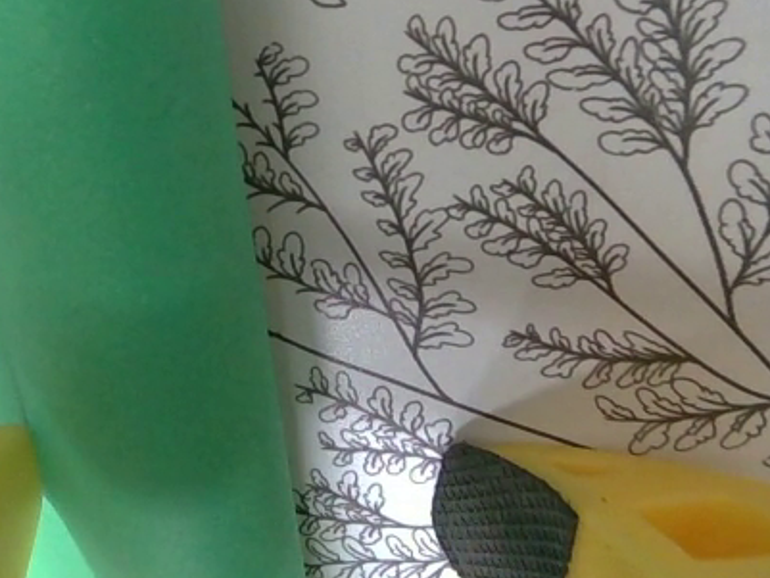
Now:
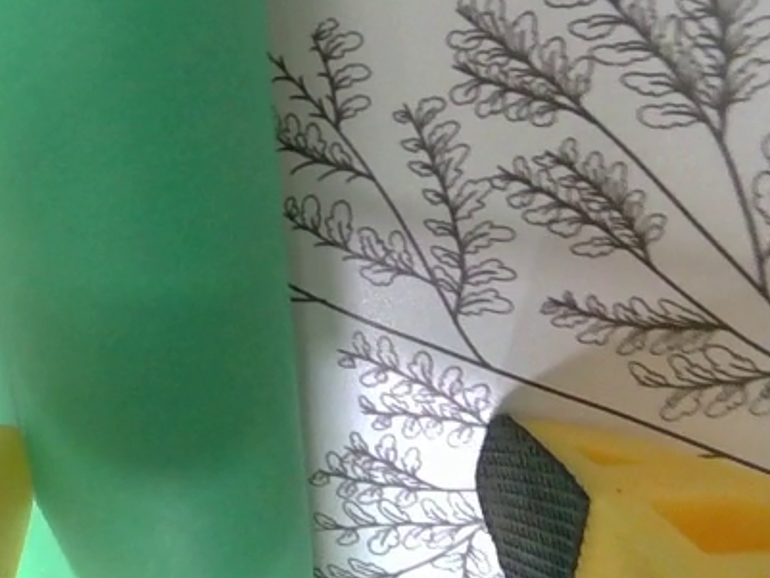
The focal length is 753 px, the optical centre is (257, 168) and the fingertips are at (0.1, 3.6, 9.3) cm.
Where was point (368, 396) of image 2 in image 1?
[327, 432]
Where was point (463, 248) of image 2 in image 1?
[421, 280]
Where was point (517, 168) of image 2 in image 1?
[474, 197]
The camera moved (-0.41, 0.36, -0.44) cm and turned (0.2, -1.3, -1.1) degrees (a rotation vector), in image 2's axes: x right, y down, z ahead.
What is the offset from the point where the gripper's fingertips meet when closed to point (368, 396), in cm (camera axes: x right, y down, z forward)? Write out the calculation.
Match in image 1: (327, 432)
Lens distortion: small
Corrected for the turn = (327, 432) rotated by (-0.2, 1.3, 1.1) degrees = (339, 437)
Disparity in y = 437 − 396 = 41 px
Pixels from centre = 437 − 168 = 269 px
Depth = (focal length × move down − pixels from centre × move ahead) ÷ disparity = (753 × 0.36 − 269 × (-0.44)) ÷ 41 = (271.08 − (-118.36)) ÷ 41 = 389.44 ÷ 41 = 9.5 cm
Right of the camera = (x − centre x) × depth ÷ focal length = (368 − 257) × 9.5 ÷ 753 = 1.4 cm
Down from the camera = (y − centre y) × depth ÷ focal length = (396 − 168) × 9.5 ÷ 753 = 2.9 cm
From the fingertips = (right, down, depth) − fingertips = (1.4, 2.9, 9.5) − (0.1, 3.6, 9.3) = (1.3, -0.7, 0.2) cm
Would the fingertips close on that exact spot? yes
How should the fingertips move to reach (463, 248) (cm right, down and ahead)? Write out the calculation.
Match in image 1: (421, 280)
Lens distortion: small
Corrected for the turn = (421, 280) rotated by (-0.2, 1.3, 1.1) degrees = (437, 287)
Disparity in y = 287 − 248 = 39 px
Pixels from centre = 287 − 168 = 119 px
Depth = (focal length × move down − pixels from centre × move ahead) ÷ disparity = (753 × 0.36 − 119 × (-0.44)) ÷ 39 = (271.08 − (-52.36)) ÷ 39 = 323.44 ÷ 39 = 8.3 cm
Right of the camera = (x − centre x) × depth ÷ focal length = (463 − 257) × 8.3 ÷ 753 = 2.3 cm
Down from the camera = (y − centre y) × depth ÷ focal length = (248 − 168) × 8.3 ÷ 753 = 0.9 cm
From the fingertips = (right, down, depth) − fingertips = (2.3, 0.9, 8.3) − (0.1, 3.6, 9.3) = (2.2, -2.7, -1.0) cm
Would the fingertips close on that exact spot? no
